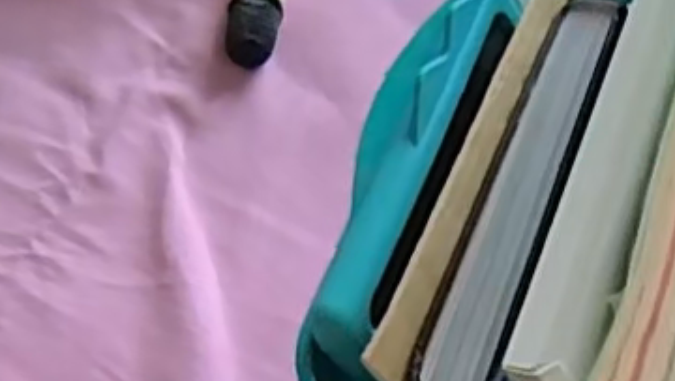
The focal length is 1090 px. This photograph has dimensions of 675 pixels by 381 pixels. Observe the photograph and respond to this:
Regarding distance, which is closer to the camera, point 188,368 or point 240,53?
point 188,368

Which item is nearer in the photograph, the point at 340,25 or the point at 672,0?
the point at 672,0

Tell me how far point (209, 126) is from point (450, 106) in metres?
0.302

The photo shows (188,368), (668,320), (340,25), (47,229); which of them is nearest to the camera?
(668,320)

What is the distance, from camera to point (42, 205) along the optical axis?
66.2cm

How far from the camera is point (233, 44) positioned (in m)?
0.713

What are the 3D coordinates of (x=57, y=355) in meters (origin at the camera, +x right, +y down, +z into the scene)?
(-0.156, 0.092, 0.604)

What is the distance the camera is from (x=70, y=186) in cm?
67.0

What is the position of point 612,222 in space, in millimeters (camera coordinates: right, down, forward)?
(86, 10, 349)

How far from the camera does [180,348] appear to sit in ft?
1.964

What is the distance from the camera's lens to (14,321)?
0.617 metres

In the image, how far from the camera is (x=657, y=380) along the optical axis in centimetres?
31.2

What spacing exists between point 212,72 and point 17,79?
133 mm

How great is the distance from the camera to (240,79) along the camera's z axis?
709mm

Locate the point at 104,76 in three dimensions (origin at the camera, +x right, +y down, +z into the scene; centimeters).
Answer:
(-15.7, -7.7, 72.2)

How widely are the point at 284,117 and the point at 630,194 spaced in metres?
0.359

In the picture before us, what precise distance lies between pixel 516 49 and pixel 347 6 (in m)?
0.333

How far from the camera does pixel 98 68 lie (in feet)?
2.378

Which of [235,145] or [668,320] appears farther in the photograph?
[235,145]

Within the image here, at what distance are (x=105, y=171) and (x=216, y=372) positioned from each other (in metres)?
0.160

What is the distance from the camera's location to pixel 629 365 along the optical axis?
316 mm

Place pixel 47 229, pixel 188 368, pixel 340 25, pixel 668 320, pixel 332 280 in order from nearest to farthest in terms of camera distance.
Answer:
pixel 668 320
pixel 332 280
pixel 188 368
pixel 47 229
pixel 340 25

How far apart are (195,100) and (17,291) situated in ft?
0.548
